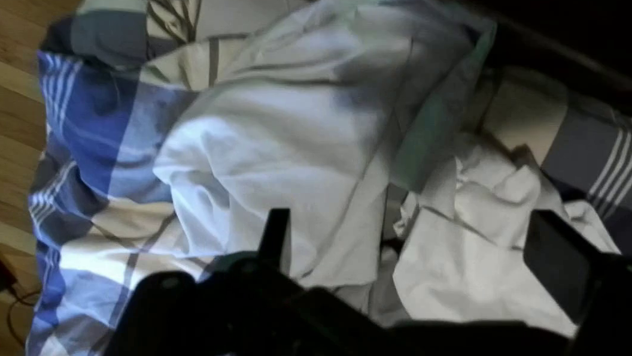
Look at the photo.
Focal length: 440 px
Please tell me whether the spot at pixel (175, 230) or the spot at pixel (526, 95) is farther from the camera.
spot at pixel (175, 230)
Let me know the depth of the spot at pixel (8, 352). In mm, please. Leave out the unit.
1352
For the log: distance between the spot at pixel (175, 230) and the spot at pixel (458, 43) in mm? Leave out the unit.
328
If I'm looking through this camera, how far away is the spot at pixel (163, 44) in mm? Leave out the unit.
430
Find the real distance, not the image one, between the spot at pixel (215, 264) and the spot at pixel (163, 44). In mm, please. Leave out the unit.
224
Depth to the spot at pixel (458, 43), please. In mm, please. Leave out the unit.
365
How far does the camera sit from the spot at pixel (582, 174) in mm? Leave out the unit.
394
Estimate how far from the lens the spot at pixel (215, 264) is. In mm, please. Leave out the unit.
453
